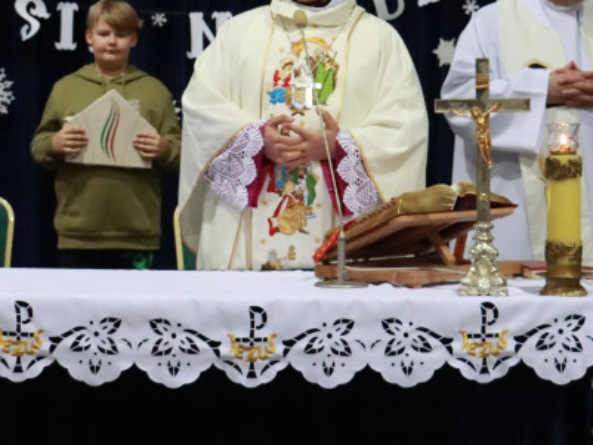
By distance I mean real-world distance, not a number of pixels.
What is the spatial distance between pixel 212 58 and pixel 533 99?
1.09m

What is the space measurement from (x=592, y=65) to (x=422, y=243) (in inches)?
72.0

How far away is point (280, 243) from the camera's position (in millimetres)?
4696

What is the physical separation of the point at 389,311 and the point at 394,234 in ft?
1.08

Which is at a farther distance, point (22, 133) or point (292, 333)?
point (22, 133)

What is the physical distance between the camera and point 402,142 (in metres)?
4.61

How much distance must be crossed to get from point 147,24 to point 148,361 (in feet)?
13.9

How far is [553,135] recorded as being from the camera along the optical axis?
3.92 meters

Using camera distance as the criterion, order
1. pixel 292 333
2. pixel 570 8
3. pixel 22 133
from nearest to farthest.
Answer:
pixel 292 333 → pixel 570 8 → pixel 22 133

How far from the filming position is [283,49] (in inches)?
189

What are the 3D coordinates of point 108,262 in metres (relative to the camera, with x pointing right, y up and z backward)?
(-0.72, -0.15, -6.50)

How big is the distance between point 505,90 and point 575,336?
183 cm

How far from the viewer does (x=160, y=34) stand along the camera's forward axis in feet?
25.0

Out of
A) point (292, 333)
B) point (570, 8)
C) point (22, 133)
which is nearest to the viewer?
point (292, 333)

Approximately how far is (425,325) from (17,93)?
4.34 m

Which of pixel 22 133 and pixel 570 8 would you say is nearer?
pixel 570 8

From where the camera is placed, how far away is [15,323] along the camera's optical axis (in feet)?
11.7

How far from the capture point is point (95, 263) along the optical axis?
6484mm

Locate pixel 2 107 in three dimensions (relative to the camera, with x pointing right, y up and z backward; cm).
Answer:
(-133, 52, -755)

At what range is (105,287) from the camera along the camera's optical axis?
3745 mm

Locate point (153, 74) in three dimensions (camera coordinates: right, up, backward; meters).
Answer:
(-0.65, 0.67, -7.68)

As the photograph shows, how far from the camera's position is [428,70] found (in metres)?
7.75
